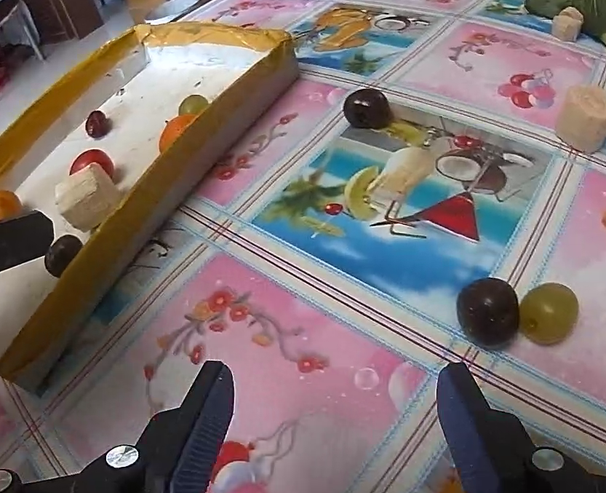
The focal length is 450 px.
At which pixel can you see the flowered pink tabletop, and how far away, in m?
(588,221), 0.191 m

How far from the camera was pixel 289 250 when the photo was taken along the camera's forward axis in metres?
0.22

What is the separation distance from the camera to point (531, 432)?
0.459 ft

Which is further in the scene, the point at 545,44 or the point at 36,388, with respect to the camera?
the point at 545,44

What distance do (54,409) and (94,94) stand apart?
287mm

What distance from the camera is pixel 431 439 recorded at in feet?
0.49

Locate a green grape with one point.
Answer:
(550,314)

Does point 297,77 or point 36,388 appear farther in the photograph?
point 297,77

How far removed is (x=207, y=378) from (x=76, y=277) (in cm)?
13.1

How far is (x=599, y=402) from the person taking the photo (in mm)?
139

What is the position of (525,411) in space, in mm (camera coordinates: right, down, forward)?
(84, 62, 146)

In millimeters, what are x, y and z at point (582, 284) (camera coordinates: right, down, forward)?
(125, 17, 172)

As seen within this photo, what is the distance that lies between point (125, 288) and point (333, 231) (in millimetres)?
115

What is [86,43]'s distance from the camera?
2.99 metres

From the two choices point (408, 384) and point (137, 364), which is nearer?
point (408, 384)

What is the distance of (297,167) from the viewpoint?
0.852 ft

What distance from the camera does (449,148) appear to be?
9.52 inches

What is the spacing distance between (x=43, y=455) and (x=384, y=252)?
7.63 inches

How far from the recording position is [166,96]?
1.158 ft
